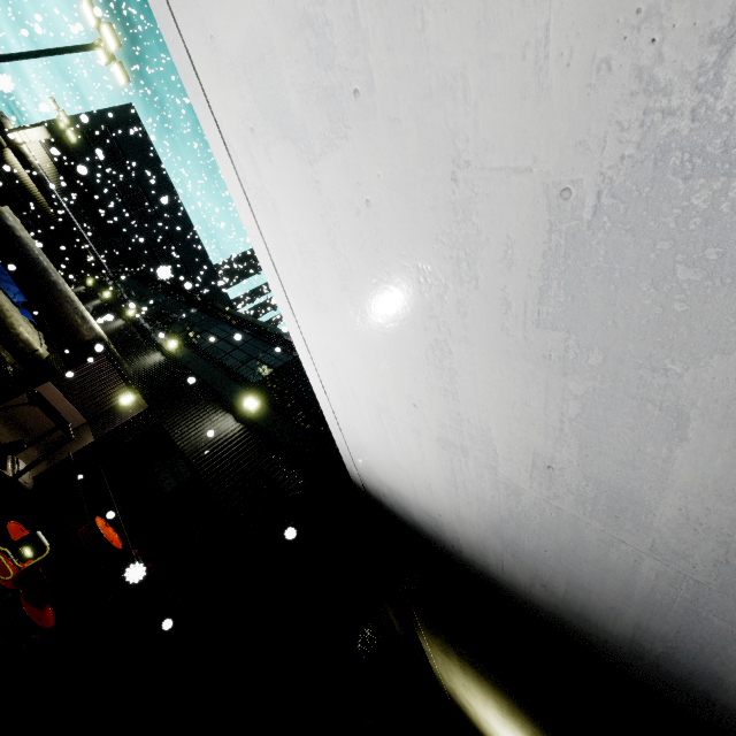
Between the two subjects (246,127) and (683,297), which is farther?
(246,127)

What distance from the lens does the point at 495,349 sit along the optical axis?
196cm

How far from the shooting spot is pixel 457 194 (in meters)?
1.62

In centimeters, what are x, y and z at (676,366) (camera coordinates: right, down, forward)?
(114, -1, 136)

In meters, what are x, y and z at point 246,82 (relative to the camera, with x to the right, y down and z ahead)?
(-0.72, -1.70, 2.19)

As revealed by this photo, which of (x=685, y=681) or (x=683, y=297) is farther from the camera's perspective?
(x=685, y=681)

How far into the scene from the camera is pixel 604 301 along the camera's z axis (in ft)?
4.66

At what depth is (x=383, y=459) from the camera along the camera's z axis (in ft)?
13.1

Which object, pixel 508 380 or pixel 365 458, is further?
pixel 365 458

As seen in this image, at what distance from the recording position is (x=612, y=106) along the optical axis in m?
1.09

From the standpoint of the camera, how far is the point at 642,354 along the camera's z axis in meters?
1.43

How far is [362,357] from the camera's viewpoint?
304 cm

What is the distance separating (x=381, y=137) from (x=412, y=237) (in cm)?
48

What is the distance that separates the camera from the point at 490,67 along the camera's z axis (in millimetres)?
1260

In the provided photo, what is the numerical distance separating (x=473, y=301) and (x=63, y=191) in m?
36.4

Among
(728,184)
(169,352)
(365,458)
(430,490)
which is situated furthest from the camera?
(169,352)

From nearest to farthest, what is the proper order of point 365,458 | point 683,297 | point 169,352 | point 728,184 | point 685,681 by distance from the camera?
point 728,184 → point 683,297 → point 685,681 → point 365,458 → point 169,352

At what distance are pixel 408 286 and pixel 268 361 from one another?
9.07 m

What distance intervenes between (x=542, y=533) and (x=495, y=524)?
48 cm

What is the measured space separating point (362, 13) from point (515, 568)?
3.82m

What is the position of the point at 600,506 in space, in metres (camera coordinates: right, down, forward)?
(1.29, 0.77, 2.04)

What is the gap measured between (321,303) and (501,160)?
1.88 metres

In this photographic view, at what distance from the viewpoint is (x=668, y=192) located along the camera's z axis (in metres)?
1.11
